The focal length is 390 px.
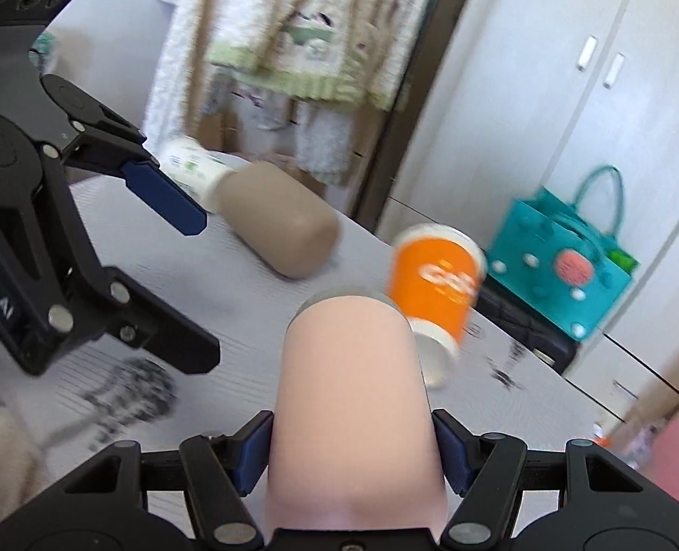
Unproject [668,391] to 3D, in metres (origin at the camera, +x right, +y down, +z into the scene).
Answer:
(0.917, 0.284, 0.788)

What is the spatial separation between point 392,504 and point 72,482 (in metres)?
0.077

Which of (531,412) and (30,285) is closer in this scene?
(30,285)

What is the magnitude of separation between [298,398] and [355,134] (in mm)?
1125

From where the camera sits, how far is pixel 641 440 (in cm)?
77.7

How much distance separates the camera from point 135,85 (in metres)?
1.240

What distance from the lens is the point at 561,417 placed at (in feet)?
1.039

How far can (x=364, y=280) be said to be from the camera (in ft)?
1.284

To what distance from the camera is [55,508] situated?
48mm

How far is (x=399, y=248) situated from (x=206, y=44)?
852mm

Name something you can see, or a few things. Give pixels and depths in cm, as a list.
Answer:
- pink cup (354, 400): 11.4 cm
- grey counter (250, 299): 32.4 cm
- orange paper cup (434, 288): 29.9 cm

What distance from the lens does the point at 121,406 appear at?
0.693 feet

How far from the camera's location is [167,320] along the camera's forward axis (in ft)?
0.390

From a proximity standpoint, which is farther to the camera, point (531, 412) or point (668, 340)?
point (668, 340)

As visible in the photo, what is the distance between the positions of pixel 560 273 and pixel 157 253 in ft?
2.289

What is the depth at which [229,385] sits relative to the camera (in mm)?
251

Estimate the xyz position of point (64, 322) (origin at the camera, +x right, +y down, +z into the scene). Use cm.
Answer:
(-6.4, 0.9, 7.6)

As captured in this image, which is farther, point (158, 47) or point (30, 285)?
point (158, 47)
